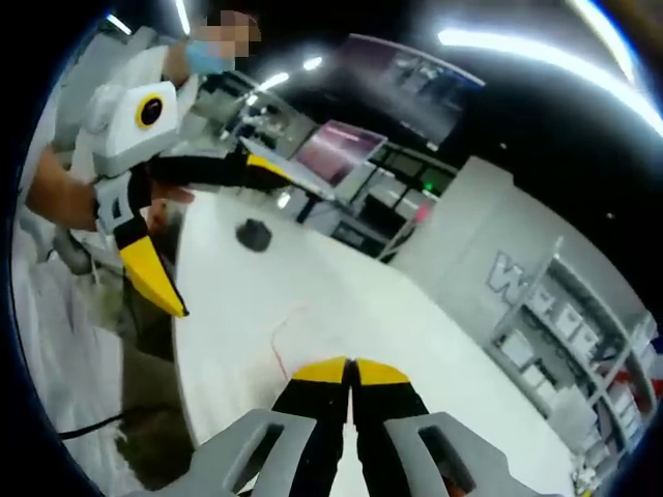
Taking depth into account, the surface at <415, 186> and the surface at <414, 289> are 3.6 m apart.
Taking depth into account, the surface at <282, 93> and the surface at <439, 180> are 3.9 m apart.
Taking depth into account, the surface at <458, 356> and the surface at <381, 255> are 2.6 m apart.
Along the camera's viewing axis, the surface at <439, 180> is 3.6 m out.
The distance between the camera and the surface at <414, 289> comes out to 0.8 m.
